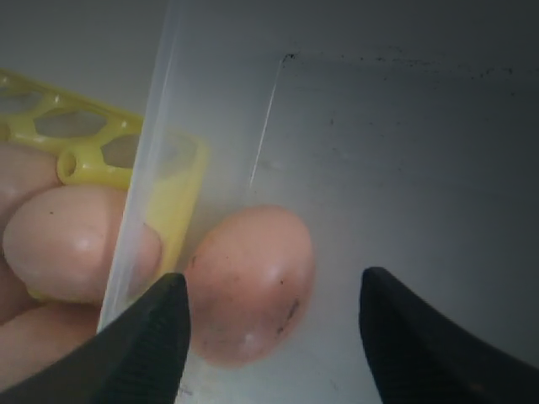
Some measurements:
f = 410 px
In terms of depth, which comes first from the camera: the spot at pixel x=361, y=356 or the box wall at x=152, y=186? spot at pixel x=361, y=356
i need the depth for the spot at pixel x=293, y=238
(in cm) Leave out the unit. 13.1
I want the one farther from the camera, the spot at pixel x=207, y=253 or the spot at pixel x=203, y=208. spot at pixel x=203, y=208
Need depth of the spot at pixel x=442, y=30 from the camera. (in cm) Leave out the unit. 14.7
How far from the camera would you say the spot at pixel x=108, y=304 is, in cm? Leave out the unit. 13.8
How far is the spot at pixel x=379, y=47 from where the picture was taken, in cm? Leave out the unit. 15.7
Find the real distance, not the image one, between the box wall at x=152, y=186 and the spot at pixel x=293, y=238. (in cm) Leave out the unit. 5.4
